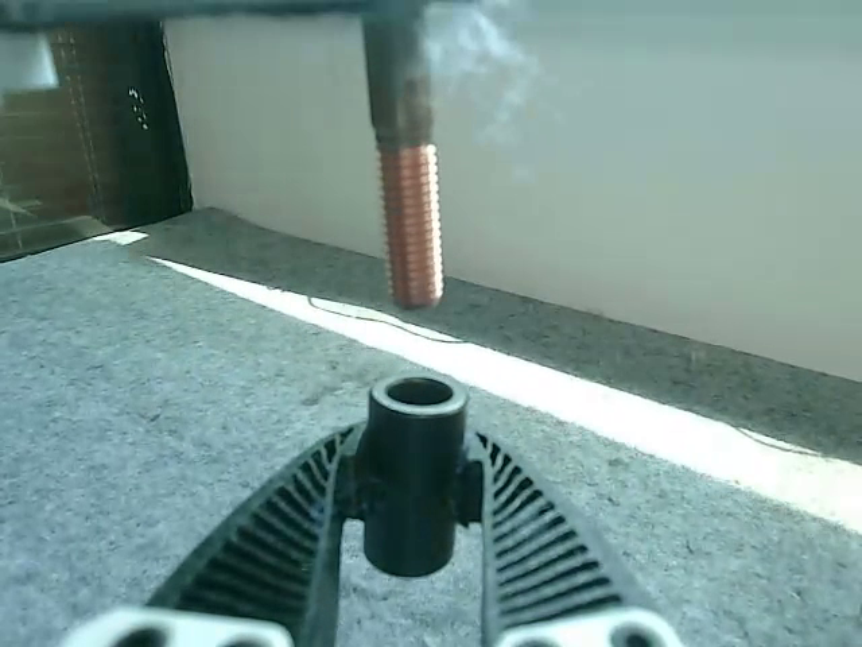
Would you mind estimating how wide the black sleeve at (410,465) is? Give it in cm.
The black sleeve at (410,465): about 2.0 centimeters.

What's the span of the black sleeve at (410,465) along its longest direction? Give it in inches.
Estimated 1.6 inches.

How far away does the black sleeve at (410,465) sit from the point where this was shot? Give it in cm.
It's about 11.3 centimeters away.

